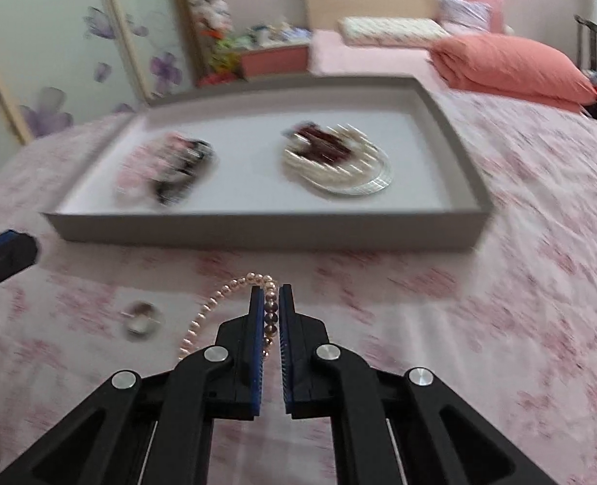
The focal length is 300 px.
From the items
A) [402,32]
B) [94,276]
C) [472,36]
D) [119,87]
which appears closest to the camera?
[94,276]

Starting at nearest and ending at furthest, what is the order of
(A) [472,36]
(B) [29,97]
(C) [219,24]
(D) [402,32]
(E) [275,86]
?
(E) [275,86] < (B) [29,97] < (A) [472,36] < (D) [402,32] < (C) [219,24]

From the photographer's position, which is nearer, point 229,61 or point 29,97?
point 29,97

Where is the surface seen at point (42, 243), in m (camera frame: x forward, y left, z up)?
(0.211, 0.246, -0.007)

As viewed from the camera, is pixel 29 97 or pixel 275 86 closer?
pixel 275 86

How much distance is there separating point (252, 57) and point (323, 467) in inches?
80.45

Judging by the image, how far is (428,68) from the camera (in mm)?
1150

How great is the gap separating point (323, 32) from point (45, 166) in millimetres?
1957

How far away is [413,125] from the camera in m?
0.26

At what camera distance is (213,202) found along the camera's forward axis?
0.712ft

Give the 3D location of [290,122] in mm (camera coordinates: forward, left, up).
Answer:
(284, 7, 120)

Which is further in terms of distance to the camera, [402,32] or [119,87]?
[402,32]

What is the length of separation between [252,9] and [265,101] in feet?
6.71

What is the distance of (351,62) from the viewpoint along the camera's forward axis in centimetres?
124.1

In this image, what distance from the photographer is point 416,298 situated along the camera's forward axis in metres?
0.15

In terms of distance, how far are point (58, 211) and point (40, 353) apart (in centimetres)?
12.9

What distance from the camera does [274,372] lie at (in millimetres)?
135

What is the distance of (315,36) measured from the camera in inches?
64.12

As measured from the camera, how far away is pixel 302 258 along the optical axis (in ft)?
0.58

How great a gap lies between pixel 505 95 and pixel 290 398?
1.24 metres

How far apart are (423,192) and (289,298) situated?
0.14 metres

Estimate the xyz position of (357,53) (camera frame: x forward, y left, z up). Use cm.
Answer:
(132.7, -33.7, 98.6)

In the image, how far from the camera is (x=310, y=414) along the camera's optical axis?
0.231 feet
